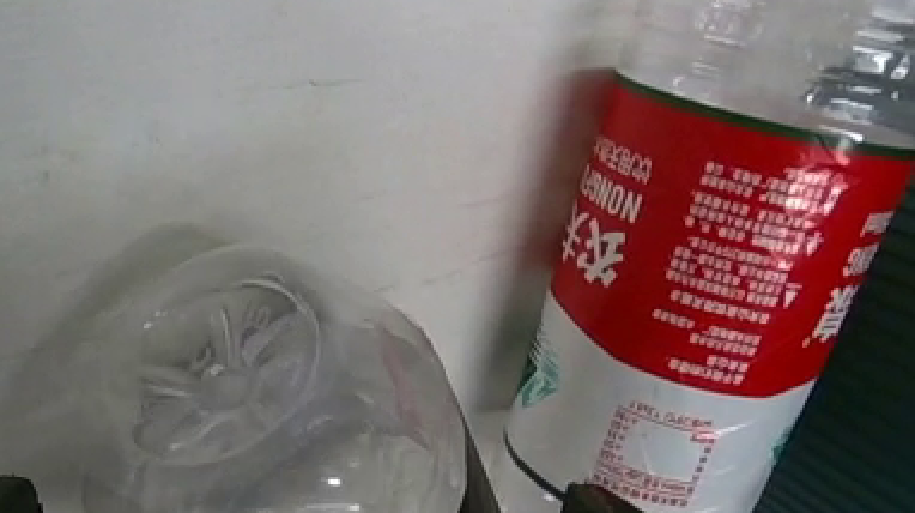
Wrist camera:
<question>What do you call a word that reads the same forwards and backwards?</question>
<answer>It's called a palindrome.</answer>
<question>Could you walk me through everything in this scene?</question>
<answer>Two clear plastic bottles are seen up close against a pale, slightly scuffed surface. The one on the right has a red and white label with Chinese text and appears upside down, while the one on the left shows its ridged, see-through base. A dark ridged area fills the right edge, and small dark parts poke in along the bottom.</answer>
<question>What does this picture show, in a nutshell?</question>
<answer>It shows a close-up of two clear plastic bottles on a pale surface, one of them with a red and white label.</answer>
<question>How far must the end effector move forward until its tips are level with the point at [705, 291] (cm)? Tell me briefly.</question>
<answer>5.4 cm ahead.</answer>
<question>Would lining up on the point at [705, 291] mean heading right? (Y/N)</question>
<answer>Y.</answer>
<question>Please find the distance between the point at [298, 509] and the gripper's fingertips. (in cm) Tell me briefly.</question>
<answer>My estimate: 0.6 cm.</answer>
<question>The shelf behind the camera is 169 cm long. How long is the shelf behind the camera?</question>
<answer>169 cm</answer>
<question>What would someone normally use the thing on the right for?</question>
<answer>Holding drinking water</answer>
